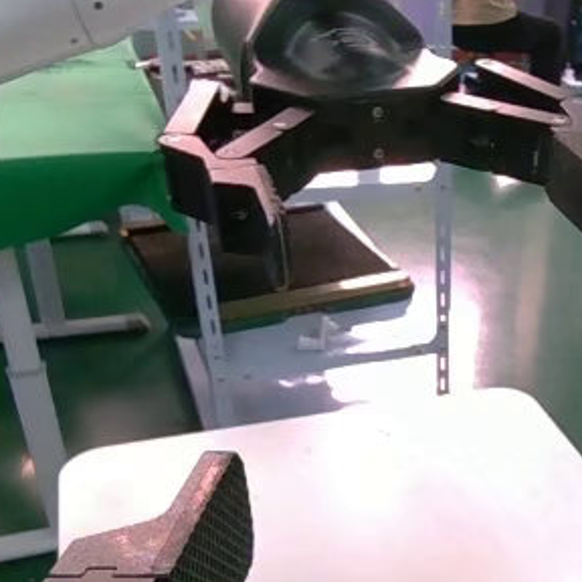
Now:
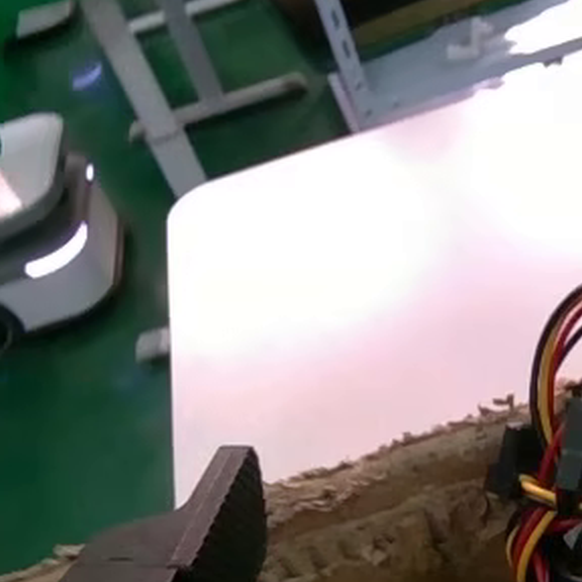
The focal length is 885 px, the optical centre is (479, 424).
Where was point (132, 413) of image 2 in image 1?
out of view
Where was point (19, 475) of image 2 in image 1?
out of view
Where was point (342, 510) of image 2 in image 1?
out of view
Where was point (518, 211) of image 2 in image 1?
[365, 514]
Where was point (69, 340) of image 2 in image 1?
out of view
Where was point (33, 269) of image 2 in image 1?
out of view
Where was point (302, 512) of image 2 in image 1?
out of view
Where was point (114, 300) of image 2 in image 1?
out of view
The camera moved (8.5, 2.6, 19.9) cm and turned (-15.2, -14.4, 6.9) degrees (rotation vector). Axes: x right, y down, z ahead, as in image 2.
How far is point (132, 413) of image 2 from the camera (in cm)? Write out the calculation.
Same point in image 1: out of view, so can't triangulate
Estimated depth ≈ 166.3 cm
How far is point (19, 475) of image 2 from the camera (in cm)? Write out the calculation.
Same point in image 1: out of view, so can't triangulate
Estimated depth ≈ 162.4 cm
